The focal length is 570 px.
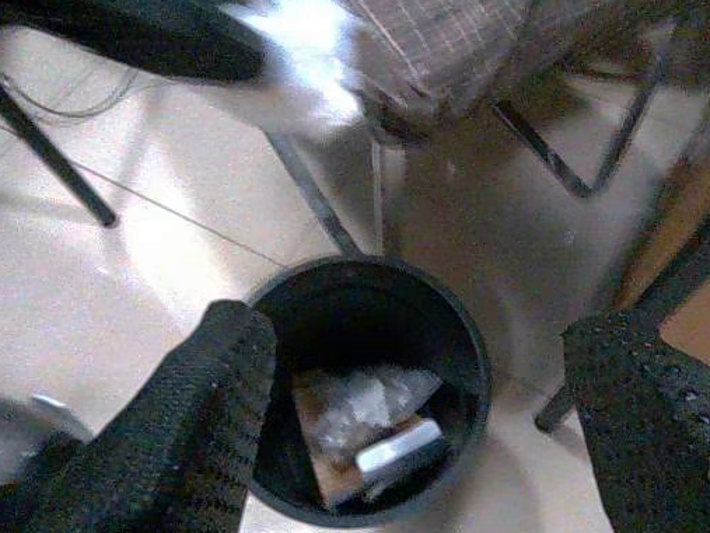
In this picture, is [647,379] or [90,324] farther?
[90,324]

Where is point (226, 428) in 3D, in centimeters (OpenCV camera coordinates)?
(-1.7, 2.2, 7.6)

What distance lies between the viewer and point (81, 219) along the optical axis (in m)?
0.90

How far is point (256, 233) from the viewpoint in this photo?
2.796ft

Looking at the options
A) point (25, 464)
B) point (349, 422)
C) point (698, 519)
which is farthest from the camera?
point (349, 422)

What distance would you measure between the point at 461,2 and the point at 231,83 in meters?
0.33

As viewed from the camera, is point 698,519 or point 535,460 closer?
point 698,519

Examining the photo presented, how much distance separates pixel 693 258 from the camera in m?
0.35

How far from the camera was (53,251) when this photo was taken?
2.873 ft

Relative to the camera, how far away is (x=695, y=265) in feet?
1.17

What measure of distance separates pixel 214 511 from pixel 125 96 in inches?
41.43

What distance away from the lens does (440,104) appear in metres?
0.44

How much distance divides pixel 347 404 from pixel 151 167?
0.53 meters

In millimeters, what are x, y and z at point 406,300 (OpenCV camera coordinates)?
(53, 35, 572)

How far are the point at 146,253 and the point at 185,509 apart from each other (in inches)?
33.28

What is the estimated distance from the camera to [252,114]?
0.19 metres

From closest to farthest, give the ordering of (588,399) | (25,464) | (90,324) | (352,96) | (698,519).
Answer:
(698,519)
(588,399)
(352,96)
(25,464)
(90,324)

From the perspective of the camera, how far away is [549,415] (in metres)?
0.66

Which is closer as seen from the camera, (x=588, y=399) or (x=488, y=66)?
(x=588, y=399)

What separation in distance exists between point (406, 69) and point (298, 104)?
26.6 centimetres

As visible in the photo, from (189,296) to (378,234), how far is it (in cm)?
34.5

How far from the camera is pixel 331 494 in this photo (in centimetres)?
59.3

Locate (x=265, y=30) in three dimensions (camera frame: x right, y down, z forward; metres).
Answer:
(-0.026, -0.068, 0.167)
